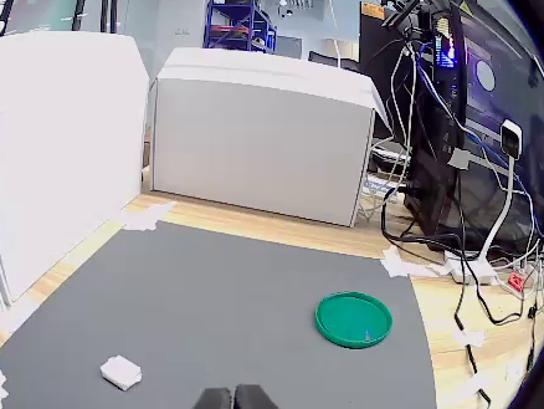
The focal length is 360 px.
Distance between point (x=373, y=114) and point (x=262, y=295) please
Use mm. Somewhere around 300 millimeters.
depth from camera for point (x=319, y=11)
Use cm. That's 483.6 centimeters.
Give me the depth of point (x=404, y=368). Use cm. I'd estimate 26.4 centimeters.
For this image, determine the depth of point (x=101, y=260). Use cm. Maybe 36.5 centimeters.
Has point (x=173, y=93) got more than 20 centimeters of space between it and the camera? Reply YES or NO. YES
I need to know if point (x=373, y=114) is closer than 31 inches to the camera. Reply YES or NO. YES
